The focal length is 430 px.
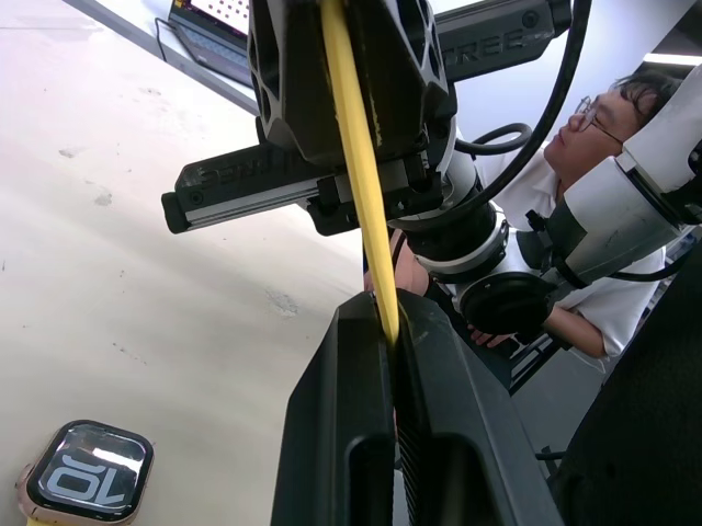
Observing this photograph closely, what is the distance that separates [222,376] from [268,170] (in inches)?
4.89

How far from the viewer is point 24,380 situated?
0.166 meters

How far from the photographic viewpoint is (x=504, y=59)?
134 mm

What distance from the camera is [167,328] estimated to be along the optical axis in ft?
0.738

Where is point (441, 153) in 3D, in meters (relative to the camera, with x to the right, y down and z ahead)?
(0.031, -0.036, 0.141)

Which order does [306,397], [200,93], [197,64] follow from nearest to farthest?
[306,397]
[200,93]
[197,64]

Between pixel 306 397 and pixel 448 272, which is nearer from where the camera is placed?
pixel 306 397

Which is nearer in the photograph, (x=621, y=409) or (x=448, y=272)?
(x=621, y=409)

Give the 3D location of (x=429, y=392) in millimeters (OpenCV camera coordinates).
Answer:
(12, 18, 60)

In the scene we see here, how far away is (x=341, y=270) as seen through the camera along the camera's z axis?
1.284 ft

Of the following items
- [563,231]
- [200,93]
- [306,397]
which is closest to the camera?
[306,397]

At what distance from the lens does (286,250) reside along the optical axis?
0.362m

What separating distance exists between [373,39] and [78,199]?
264 millimetres

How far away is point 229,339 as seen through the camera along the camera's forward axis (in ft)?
0.800

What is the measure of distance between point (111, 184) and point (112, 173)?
1.6cm

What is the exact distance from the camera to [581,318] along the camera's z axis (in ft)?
3.234

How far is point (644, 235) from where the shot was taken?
25.5 centimetres

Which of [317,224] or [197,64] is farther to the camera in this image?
[197,64]

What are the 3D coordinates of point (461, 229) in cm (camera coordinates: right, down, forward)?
(7.2, -2.1, 26.9)

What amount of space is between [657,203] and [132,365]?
0.294m

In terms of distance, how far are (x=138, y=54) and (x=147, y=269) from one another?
440 millimetres

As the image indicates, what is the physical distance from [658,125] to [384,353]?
0.261 m

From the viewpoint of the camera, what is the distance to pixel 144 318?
221mm
